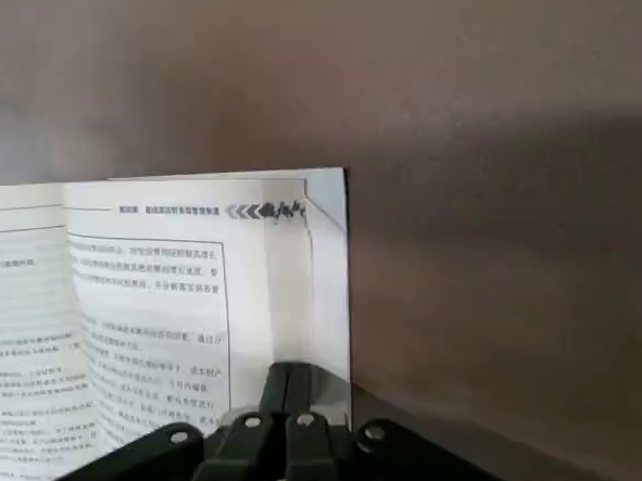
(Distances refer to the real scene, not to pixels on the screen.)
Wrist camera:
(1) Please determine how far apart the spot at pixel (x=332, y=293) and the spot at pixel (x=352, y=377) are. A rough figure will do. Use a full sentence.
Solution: The distance of the spot at pixel (x=332, y=293) from the spot at pixel (x=352, y=377) is about 1 inch.
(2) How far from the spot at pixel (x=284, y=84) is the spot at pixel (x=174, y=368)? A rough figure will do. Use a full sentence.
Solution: A straight line from the spot at pixel (x=174, y=368) to the spot at pixel (x=284, y=84) would be 4 inches long.
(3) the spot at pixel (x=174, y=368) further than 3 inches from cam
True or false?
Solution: true
